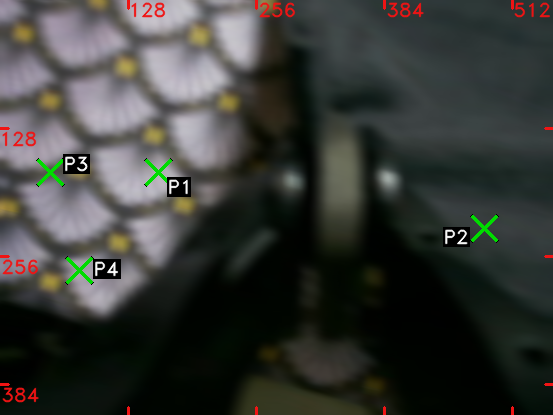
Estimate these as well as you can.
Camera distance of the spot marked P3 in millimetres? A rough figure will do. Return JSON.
{"result_mm": 185}

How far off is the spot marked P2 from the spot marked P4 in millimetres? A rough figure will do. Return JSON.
{"result_mm": 145}

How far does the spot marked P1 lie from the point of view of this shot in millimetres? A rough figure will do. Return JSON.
{"result_mm": 185}

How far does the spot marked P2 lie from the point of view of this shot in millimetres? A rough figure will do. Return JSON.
{"result_mm": 181}

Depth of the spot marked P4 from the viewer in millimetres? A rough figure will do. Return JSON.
{"result_mm": 183}

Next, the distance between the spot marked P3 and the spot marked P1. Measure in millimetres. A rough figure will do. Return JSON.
{"result_mm": 37}

